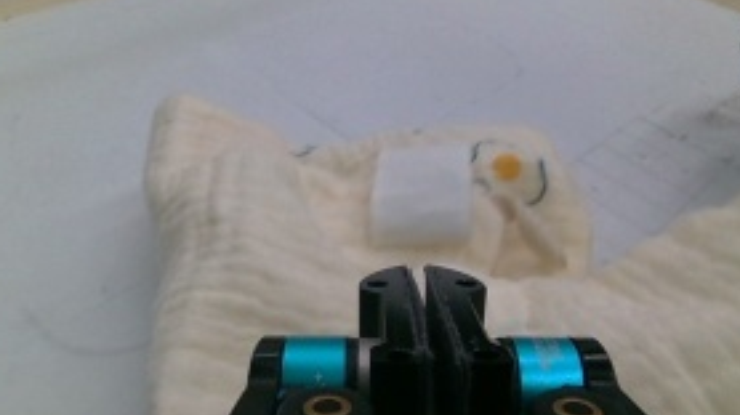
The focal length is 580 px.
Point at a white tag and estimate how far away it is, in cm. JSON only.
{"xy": [424, 176], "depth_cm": 17.9}
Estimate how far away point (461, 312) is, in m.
0.09
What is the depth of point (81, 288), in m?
0.19
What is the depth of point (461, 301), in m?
0.09
